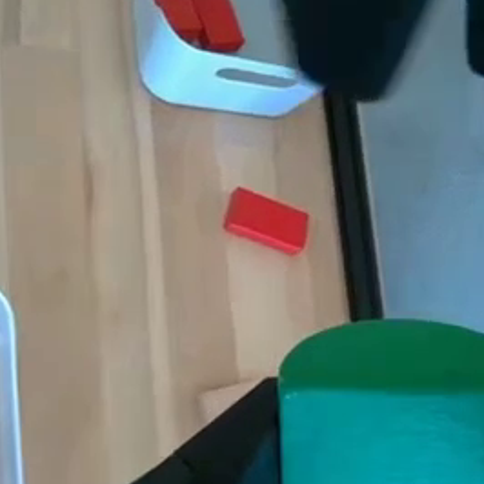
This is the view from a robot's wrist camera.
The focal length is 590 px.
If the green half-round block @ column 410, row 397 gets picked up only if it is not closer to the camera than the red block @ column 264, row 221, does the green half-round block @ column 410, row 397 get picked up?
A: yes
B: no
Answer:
B
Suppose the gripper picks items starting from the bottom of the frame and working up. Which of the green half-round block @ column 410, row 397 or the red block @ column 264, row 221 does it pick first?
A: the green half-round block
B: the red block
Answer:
A
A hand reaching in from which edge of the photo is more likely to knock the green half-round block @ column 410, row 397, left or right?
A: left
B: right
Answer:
B
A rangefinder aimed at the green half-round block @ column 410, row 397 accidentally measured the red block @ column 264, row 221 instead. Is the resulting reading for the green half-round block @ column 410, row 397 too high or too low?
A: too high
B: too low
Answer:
A
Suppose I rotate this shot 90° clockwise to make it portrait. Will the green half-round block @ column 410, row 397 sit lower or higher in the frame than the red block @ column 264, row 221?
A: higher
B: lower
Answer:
B
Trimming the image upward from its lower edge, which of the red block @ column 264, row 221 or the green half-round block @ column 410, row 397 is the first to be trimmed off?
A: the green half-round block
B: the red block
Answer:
A
